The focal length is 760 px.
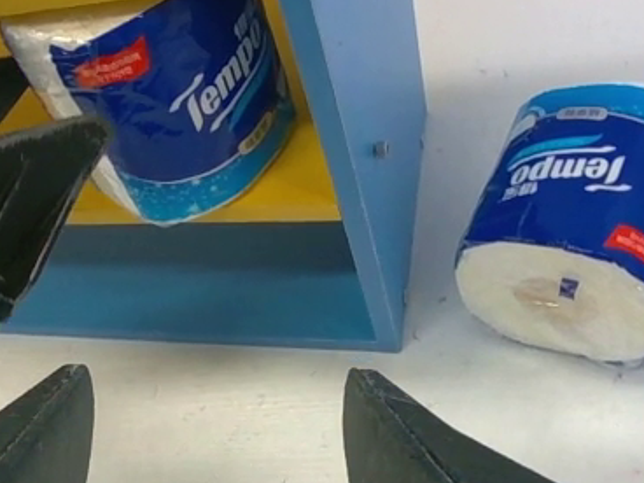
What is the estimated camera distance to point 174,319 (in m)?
0.492

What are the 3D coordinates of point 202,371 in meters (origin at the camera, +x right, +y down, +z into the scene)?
(-0.077, 0.083, 0.477)

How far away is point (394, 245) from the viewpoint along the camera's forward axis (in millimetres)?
428

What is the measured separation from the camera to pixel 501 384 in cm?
43.6

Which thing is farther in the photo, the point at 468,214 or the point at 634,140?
the point at 468,214

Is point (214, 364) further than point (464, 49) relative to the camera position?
No

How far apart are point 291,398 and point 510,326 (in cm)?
13.2

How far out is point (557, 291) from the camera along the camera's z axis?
38.7 cm

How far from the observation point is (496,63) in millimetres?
586

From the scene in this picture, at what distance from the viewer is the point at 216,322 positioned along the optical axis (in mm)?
484

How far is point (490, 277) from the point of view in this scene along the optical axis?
0.403 meters

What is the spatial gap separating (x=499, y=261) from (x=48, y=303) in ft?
1.032

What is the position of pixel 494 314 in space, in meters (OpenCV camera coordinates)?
(0.093, 0.041, 0.430)

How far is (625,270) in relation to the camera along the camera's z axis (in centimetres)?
35.4

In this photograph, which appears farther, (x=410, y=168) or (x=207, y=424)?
(x=410, y=168)

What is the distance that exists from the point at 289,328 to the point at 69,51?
24.0cm

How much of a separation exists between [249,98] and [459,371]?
0.680 feet

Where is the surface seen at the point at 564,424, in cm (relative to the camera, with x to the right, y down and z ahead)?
(12.7, 9.8, 41.6)

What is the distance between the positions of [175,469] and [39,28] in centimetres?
26.9

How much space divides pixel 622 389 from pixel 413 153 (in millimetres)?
186

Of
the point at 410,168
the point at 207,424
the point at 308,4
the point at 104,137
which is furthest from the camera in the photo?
the point at 410,168

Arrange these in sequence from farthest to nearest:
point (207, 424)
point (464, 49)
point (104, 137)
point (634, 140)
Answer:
point (464, 49)
point (207, 424)
point (634, 140)
point (104, 137)

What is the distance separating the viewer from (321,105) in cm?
29.9
